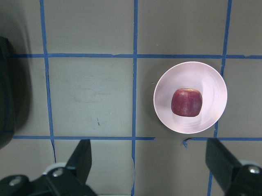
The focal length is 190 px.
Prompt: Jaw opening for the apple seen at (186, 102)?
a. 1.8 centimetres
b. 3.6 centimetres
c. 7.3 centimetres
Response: c. 7.3 centimetres

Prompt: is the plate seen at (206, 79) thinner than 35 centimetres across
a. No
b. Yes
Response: b. Yes

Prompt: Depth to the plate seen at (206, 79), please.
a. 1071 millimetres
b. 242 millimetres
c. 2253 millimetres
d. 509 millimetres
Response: d. 509 millimetres

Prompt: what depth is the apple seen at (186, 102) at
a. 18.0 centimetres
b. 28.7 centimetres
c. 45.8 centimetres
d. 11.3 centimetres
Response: c. 45.8 centimetres

